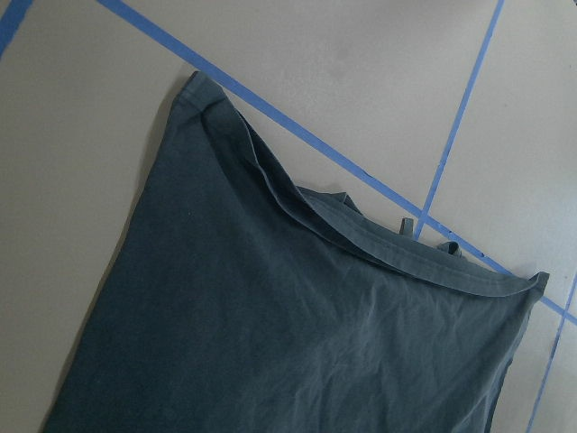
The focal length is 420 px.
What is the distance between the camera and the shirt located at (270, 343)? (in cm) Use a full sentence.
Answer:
Relative to the camera, the shirt located at (270, 343) sits at a depth of 37.0 cm.
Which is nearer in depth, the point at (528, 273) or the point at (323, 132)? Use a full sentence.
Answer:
Comparing how far the point at (528, 273) and the point at (323, 132) are from the camera, the nearer is the point at (323, 132).
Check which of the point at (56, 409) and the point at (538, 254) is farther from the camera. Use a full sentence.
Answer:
Seen from the camera, of the point at (56, 409) and the point at (538, 254) the further one is the point at (538, 254).
